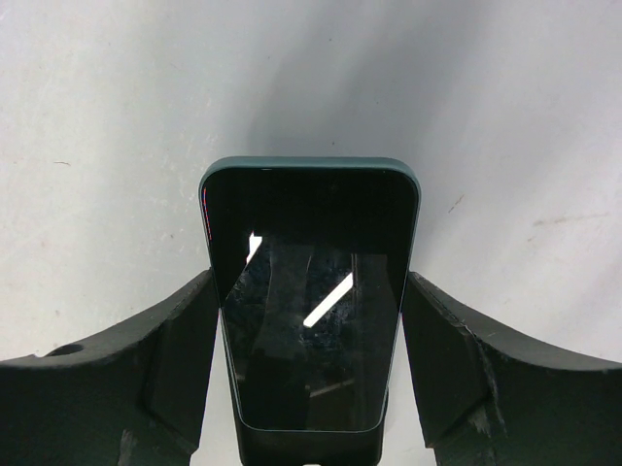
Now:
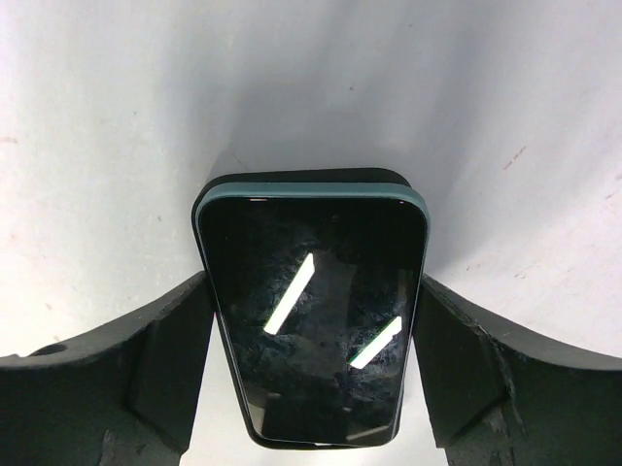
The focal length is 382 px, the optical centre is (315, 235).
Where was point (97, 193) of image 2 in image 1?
[124, 211]
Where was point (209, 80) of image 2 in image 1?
[229, 129]
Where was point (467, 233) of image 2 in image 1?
[423, 264]
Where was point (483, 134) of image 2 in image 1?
[432, 184]
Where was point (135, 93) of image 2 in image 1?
[171, 134]
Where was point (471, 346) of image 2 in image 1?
on the gripper
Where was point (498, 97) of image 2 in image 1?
[441, 157]
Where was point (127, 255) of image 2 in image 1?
[139, 267]
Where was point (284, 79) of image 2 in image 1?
[284, 132]
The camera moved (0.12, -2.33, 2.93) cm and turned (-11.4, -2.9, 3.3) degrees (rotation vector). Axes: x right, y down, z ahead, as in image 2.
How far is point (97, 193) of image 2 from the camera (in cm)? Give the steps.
Same point in image 1: (124, 211)
Lens distortion: small
Corrected for the turn = (124, 211) rotated by (11.4, 2.9, -3.3) degrees = (139, 145)
Shift in y = 145 − 193 = -48 px
Pixels from centre = 145 − 235 = -90 px
Depth = (focal length × move down − pixels from centre × move ahead) / shift = (382 × (-2.33) − (-90) × 2.93) / (-48) = (-890.06 − (-263.7)) / (-48) = -626.36 / (-48) = 13.0 cm
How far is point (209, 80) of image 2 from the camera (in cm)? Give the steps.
Same point in image 1: (229, 129)
Lens distortion: small
Corrected for the turn = (229, 129) rotated by (11.4, 2.9, -3.3) degrees = (235, 48)
Shift in y = 48 − 80 = -32 px
Pixels from centre = 48 − 235 = -187 px
Depth = (focal length × move down − pixels from centre × move ahead) / shift = (382 × (-2.33) − (-187) × 2.93) / (-32) = (-890.06 − (-547.91)) / (-32) = -342.15 / (-32) = 10.7 cm
